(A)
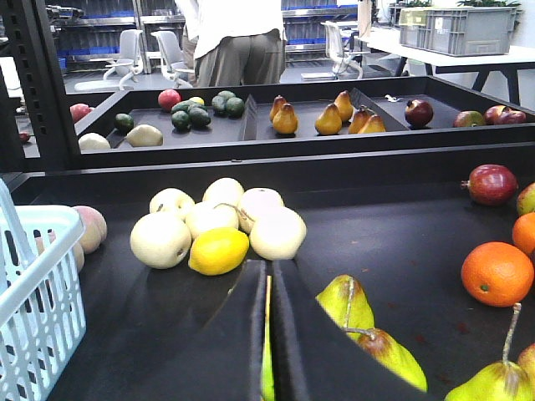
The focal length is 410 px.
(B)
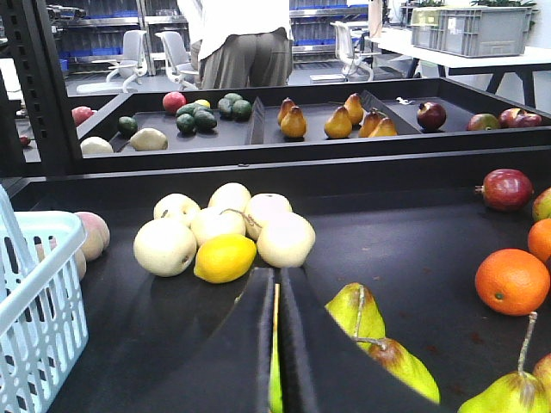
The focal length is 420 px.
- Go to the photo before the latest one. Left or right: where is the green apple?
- Left
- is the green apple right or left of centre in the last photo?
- Left
